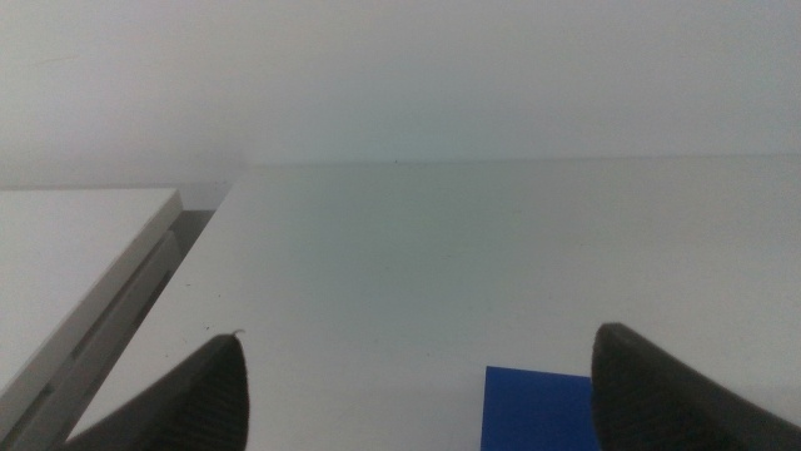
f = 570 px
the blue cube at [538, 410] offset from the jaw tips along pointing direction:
12 centimeters
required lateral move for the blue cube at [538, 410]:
right
